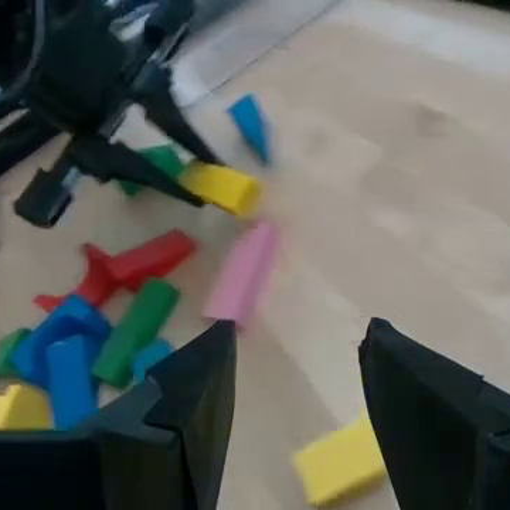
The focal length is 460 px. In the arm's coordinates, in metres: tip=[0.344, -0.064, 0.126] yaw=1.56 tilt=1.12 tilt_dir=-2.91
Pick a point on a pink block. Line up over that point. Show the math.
Pink block: pixel (250, 259)
Spot straight below the gripper: (419, 476)
Error right in the image ≈ -0.076 m
Error up in the image ≈ 0.136 m
Image right, in the arm's axes = (cos(yaw), sin(yaw)) = (cos(1.56), sin(1.56)) = (0.011, 1.000)
Image up, in the arm's axes = (-sin(yaw), cos(yaw)) = (-1.000, 0.011)
Move = error right * image right + error up * image up = -0.076 * (0.011, 1.000) + 0.136 * (-1.000, 0.011) = (-0.137, -0.075) m
Target = tip + move = (0.344, -0.064) + (-0.137, -0.075) = (0.207, -0.139) m
Length of the move = sqrt((-0.137)^2 + (-0.075)^2) = 0.156 m
Already lined up (within 0.02 m)? 0.156 >= 0.02, so no
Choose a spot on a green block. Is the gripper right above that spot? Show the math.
Green block: pixel (136, 330)
Spot straight below the gripper: (419, 476)
Error right in the image ≈ -0.155 m
Error up in the image ≈ 0.100 m
Image right, in the arm's axes = (cos(yaw), sin(yaw)) = (cos(1.56), sin(1.56)) = (0.011, 1.000)
Image up, in the arm's axes = (-sin(yaw), cos(yaw)) = (-1.000, 0.011)
Move = error right * image right + error up * image up = -0.155 * (0.011, 1.000) + 0.100 * (-1.000, 0.011) = (-0.102, -0.154) m
Target = tip + move = (0.344, -0.064) + (-0.102, -0.154) = (0.242, -0.218) m
Length of the move = sqrt((-0.102)^2 + (-0.154)^2) = 0.185 m
Lined up (within 0.02 m)? 0.185 >= 0.02, so no
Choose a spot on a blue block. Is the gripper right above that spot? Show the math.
Blue block: pixel (247, 114)
Spot straight below the gripper: (419, 476)
Error right in the image ≈ -0.071 m
Error up in the image ≈ 0.273 m
Image right, in the arm's axes = (cos(yaw), sin(yaw)) = (cos(1.56), sin(1.56)) = (0.011, 1.000)
Image up, in the arm's axes = (-sin(yaw), cos(yaw)) = (-1.000, 0.011)
Move = error right * image right + error up * image up = -0.071 * (0.011, 1.000) + 0.273 * (-1.000, 0.011) = (-0.274, -0.068) m
Target = tip + move = (0.344, -0.064) + (-0.274, -0.068) = (0.070, -0.132) m
Length of the move = sqrt((-0.274)^2 + (-0.068)^2) = 0.282 m
Lined up (within 0.02 m)? 0.282 >= 0.02, so no
